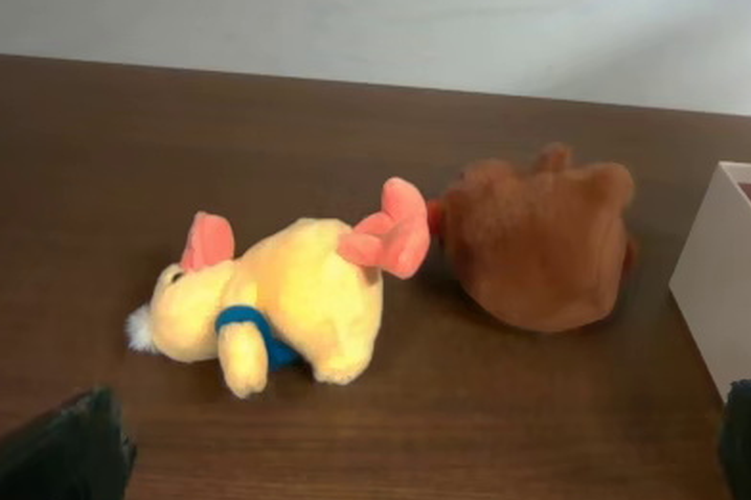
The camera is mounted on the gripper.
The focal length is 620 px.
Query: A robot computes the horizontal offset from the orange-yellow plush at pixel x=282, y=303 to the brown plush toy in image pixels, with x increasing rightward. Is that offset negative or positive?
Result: positive
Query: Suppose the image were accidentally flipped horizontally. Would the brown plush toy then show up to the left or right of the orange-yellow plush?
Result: left
